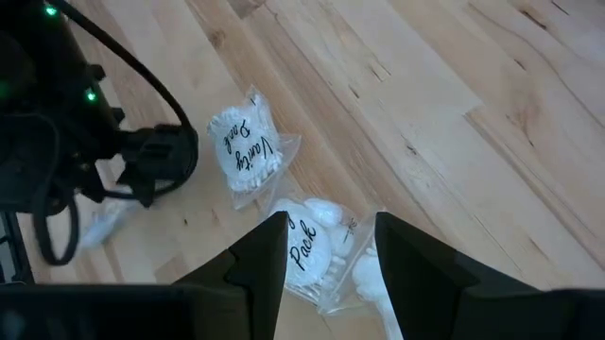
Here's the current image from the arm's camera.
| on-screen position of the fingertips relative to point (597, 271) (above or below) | above |
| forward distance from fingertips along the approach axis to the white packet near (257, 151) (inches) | 6.8 |
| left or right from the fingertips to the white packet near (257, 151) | left |
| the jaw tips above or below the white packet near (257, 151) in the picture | below |
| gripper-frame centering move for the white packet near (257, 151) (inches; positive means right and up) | [-2.1, -1.0] |
